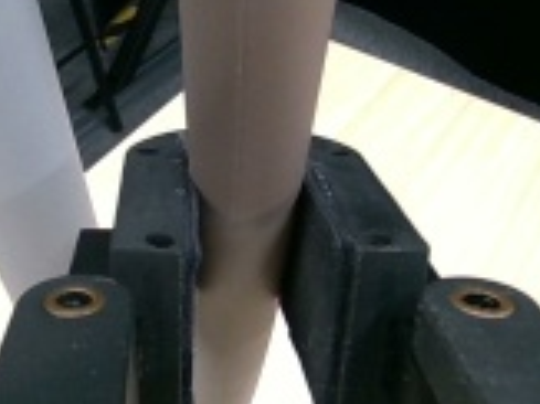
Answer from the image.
<question>Which has the larger depth value, the beige spatula handle at (x=253, y=11) or point (x=213, y=379)? Tell me briefly.</question>
<answer>Point (x=213, y=379) sits farther back.</answer>
<question>I need to know: is point (x=170, y=177) over 50 millimetres from the camera?</question>
<answer>yes</answer>
<question>At what distance from the camera does point (x=220, y=336) appear? Tell me briefly.</question>
<answer>112 millimetres, roughly.</answer>
<question>Distance of point (x=67, y=385) from the lens? Tell me briefly.</question>
<answer>Close to 62 millimetres.</answer>
<question>Is point (x=429, y=336) less than 40 millimetres away from where the picture was taken?</question>
<answer>no</answer>
<question>So how far away from us is point (x=349, y=4) in this picture? Tell me briefly.</question>
<answer>Somewhere near 1669 millimetres.</answer>
